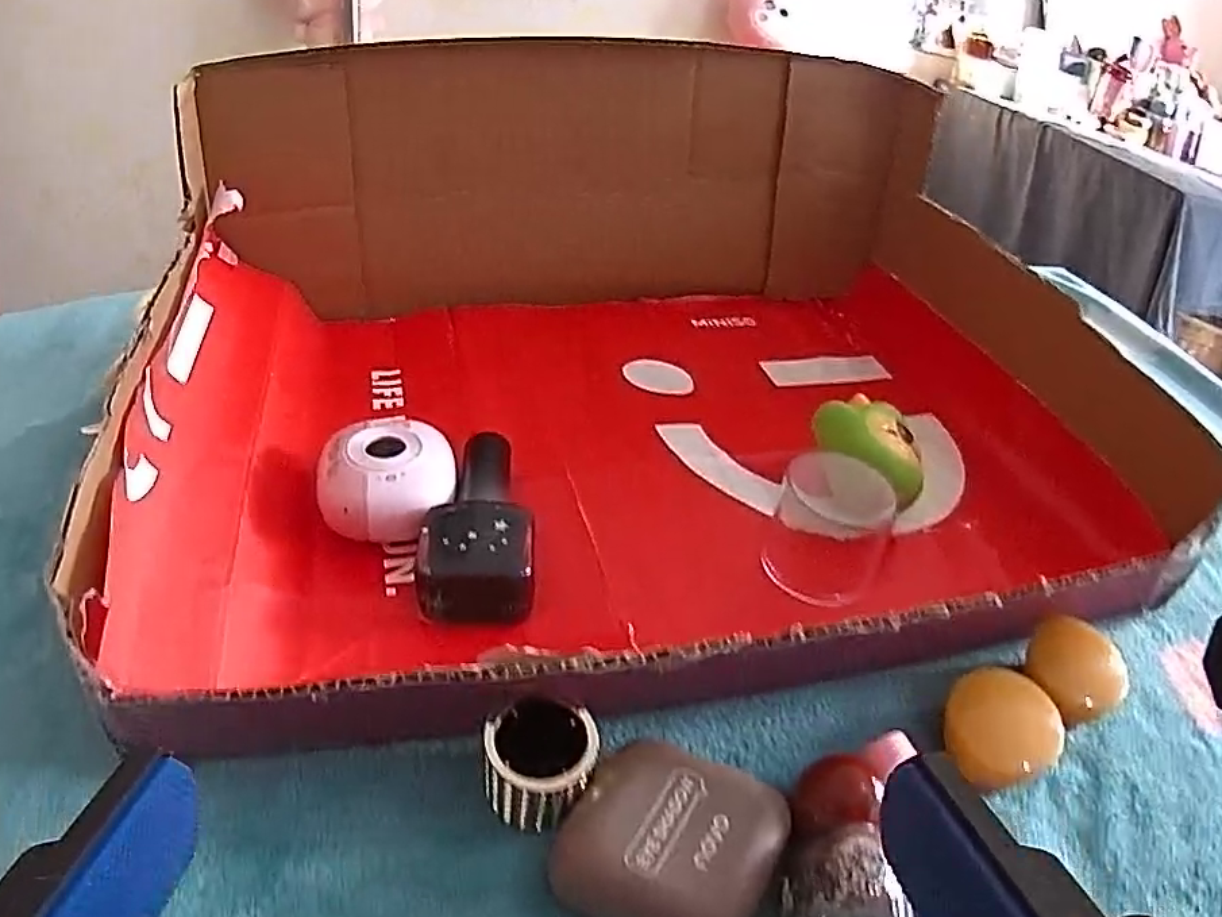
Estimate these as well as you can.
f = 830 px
Side to side, the width of the black bottle is about 3 cm.
The width across the white round gadget seen at (380, 472) works out to 5 cm.
